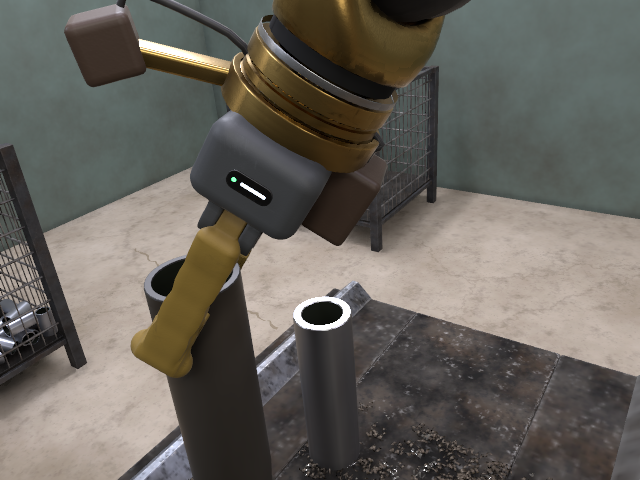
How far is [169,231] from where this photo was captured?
9.503 feet

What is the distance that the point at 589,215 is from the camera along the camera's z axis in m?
2.69

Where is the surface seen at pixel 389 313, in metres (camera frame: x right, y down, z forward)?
(0.074, 0.078, 0.593)

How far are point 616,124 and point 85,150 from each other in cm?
270.8

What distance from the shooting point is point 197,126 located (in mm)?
3761

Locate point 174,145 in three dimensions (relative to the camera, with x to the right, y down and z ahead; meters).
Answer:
(-0.947, -0.615, 3.629)

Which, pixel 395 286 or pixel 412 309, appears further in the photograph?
pixel 395 286

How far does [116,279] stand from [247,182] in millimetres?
2454

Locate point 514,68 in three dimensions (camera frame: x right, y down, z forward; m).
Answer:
(0.923, -0.814, 2.645)

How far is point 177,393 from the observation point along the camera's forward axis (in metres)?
0.30

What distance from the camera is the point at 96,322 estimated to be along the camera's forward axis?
7.202ft

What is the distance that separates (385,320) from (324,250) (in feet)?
6.55

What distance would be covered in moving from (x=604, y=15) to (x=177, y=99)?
244.3cm

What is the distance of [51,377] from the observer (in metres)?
1.92

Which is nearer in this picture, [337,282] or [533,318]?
[533,318]

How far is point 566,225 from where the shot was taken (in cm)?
261.4

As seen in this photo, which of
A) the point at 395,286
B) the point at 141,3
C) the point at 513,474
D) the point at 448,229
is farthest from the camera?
the point at 141,3

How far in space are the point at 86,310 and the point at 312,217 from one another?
2269mm

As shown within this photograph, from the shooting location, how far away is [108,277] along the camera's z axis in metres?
2.51

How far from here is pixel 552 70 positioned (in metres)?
2.56

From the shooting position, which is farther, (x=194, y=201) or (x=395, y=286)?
(x=194, y=201)

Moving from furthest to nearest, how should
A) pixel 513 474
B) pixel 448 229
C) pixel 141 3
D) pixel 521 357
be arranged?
1. pixel 141 3
2. pixel 448 229
3. pixel 521 357
4. pixel 513 474

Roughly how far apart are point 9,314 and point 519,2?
2.43m
